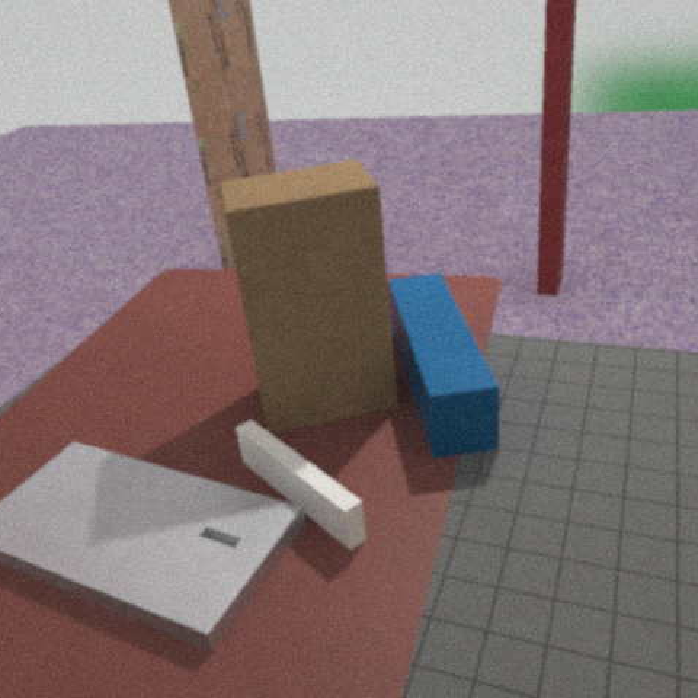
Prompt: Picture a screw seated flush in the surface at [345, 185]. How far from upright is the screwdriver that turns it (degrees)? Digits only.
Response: 2

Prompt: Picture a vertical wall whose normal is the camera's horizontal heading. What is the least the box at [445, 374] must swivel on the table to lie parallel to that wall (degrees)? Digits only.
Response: 84

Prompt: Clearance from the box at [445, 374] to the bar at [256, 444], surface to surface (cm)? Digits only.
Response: 6

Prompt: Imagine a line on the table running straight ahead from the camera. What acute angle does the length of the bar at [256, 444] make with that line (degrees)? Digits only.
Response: 37

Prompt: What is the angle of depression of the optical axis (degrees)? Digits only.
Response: 30

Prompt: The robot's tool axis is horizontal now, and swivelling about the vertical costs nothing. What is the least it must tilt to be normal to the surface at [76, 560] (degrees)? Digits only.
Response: 90

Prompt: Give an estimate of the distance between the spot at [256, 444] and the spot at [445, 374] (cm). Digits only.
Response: 11

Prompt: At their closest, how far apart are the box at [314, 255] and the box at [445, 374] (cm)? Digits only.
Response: 1

